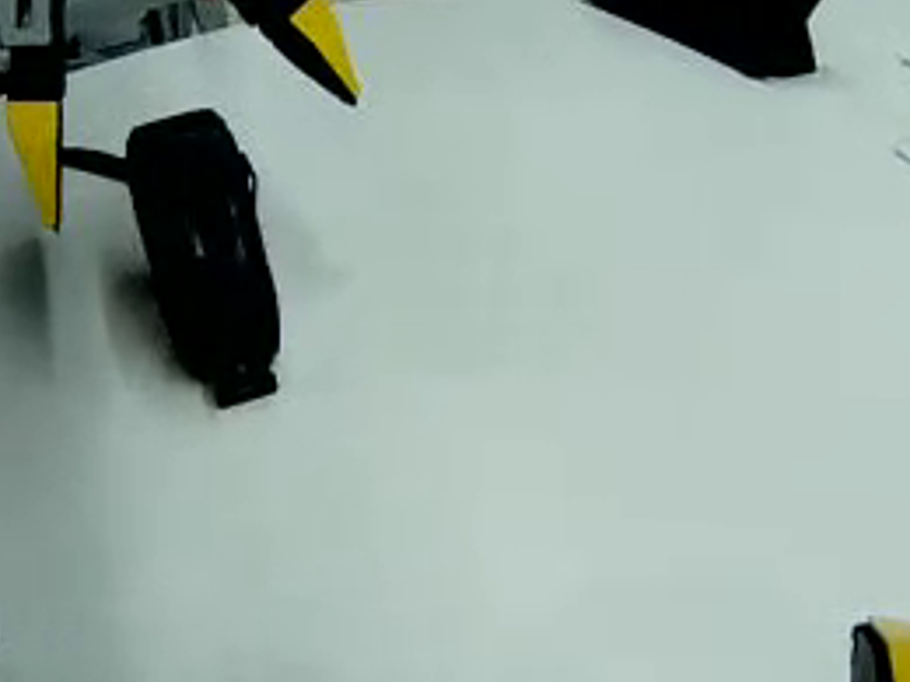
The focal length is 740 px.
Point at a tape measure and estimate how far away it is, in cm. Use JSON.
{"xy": [204, 250], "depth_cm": 25.7}
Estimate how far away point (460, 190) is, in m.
0.39
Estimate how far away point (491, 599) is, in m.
0.20
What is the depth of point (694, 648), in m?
0.18
